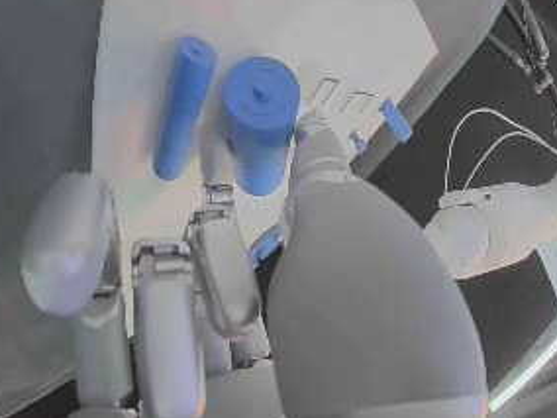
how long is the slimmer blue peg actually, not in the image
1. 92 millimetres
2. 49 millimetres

2

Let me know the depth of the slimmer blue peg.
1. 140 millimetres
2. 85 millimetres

2

